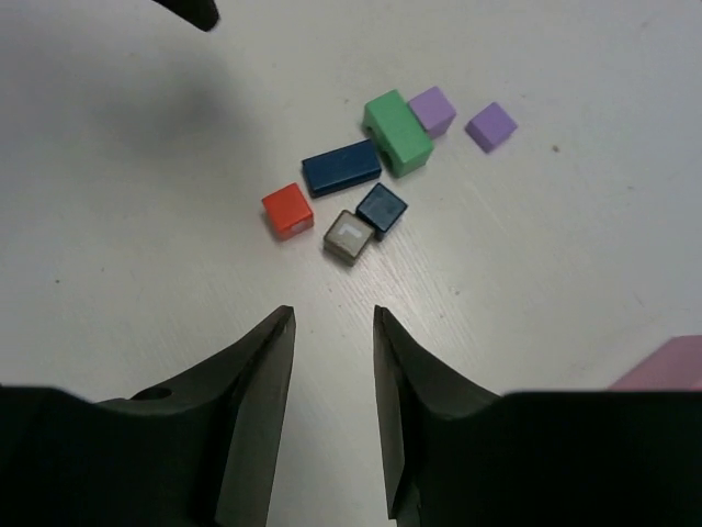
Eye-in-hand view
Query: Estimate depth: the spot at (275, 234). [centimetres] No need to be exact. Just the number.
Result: 35
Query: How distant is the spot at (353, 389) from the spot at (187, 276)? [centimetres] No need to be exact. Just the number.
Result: 16
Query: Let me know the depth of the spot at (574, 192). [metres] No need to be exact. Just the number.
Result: 0.37
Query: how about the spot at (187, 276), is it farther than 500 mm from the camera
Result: no
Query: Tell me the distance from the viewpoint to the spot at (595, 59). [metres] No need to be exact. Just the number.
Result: 0.39
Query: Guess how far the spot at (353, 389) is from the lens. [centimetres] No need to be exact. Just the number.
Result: 33
